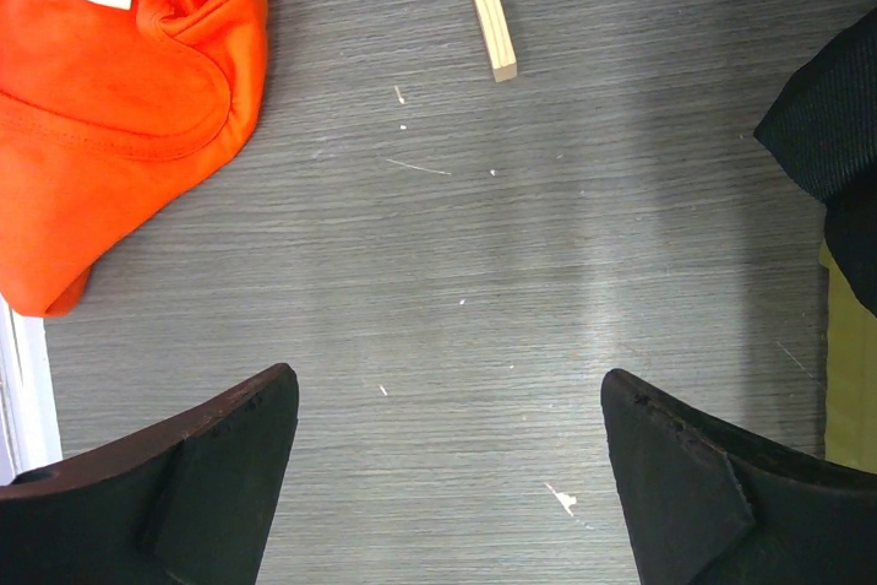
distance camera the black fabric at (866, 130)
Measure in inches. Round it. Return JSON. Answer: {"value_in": 5}
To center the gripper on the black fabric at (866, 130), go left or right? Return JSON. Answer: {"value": "right"}
